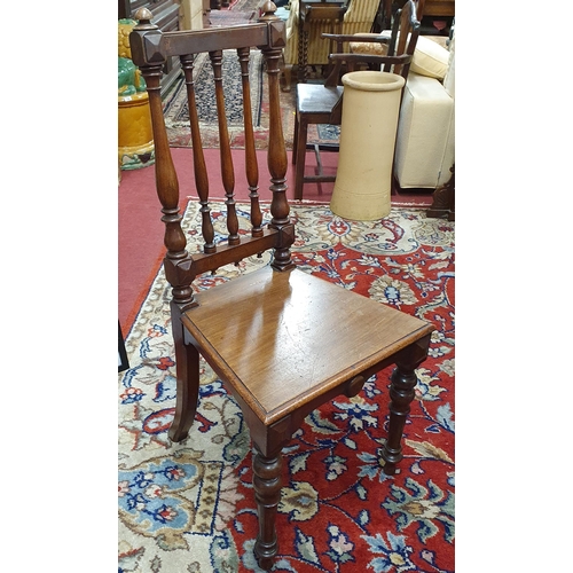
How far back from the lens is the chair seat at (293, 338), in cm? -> 168 centimetres
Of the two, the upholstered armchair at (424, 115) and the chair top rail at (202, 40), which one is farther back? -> The upholstered armchair
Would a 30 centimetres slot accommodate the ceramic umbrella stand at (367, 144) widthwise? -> Yes
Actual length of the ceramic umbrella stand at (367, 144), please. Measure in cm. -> 58 centimetres
